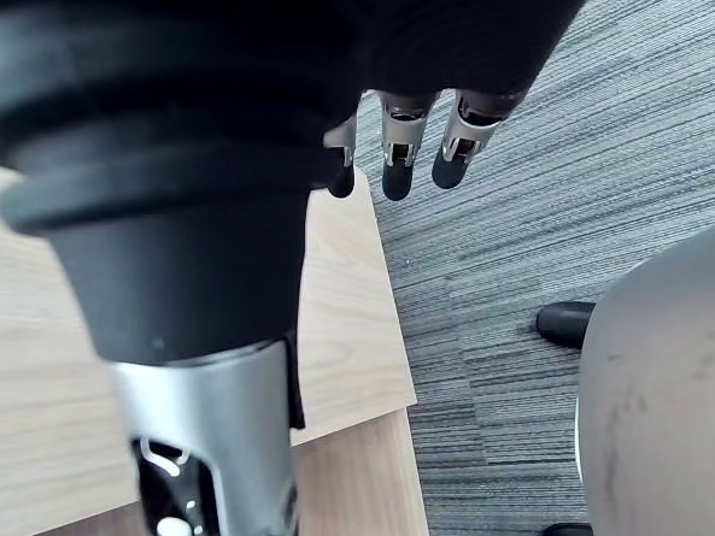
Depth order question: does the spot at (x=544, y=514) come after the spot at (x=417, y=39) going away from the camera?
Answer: Yes
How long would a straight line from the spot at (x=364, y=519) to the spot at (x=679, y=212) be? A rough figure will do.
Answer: Roughly 670 millimeters in a straight line.
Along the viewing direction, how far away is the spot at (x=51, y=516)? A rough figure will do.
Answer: Depth: 173 millimeters.
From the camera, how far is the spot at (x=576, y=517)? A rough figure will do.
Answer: It's roughly 510 millimeters from the lens.
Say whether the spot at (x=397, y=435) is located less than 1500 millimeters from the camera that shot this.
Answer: Yes
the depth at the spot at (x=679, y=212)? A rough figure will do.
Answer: I'd say 537 millimeters.
